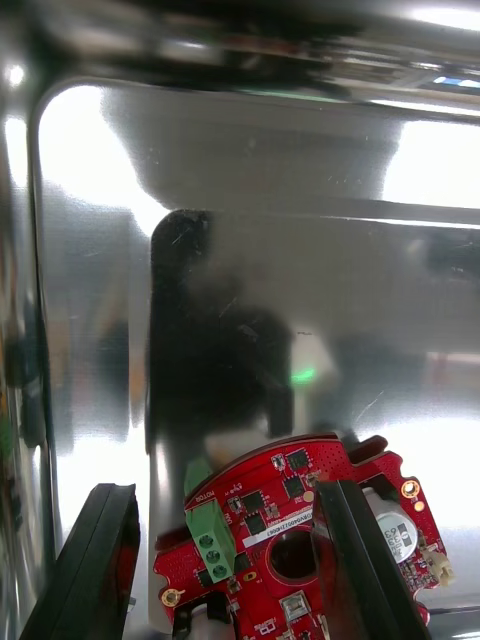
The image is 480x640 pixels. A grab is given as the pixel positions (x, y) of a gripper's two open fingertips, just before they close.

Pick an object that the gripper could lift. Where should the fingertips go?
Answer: [[167, 556], [260, 508]]

